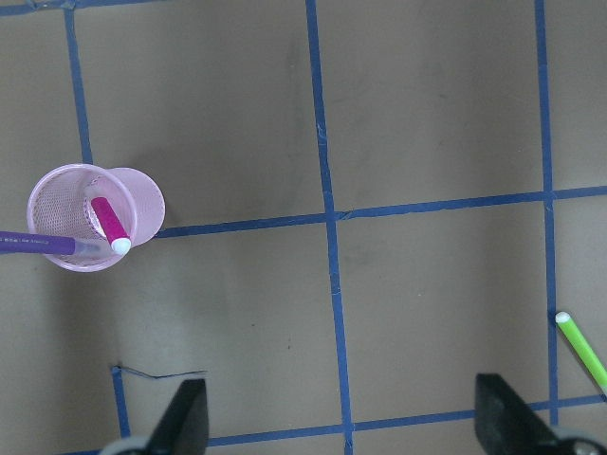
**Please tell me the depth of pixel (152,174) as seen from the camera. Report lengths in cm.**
approximately 46.1 centimetres

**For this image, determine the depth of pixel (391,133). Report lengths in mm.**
approximately 465 millimetres

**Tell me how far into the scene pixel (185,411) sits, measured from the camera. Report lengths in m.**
approximately 0.123 metres

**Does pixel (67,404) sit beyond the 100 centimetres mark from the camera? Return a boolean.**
false

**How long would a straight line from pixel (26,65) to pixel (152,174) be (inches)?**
approximately 6.5 inches

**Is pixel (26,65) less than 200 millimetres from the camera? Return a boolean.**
false

